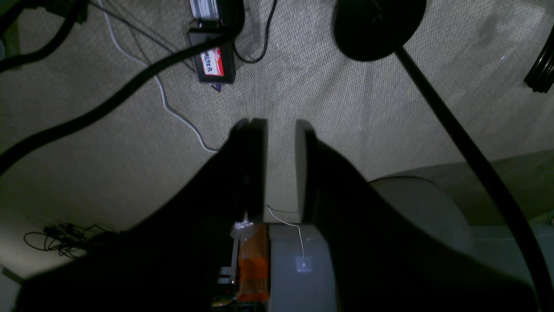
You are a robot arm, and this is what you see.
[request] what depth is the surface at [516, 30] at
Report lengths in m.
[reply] 0.482 metres from the camera.
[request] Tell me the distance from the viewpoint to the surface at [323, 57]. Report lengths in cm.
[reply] 54.5 centimetres from the camera.
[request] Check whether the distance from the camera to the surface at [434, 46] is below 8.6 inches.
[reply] no
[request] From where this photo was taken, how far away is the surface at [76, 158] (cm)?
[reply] It's roughly 80.9 centimetres from the lens.
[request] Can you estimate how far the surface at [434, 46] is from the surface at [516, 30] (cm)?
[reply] Approximately 16.3 centimetres.
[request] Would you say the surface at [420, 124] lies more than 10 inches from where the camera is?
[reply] yes
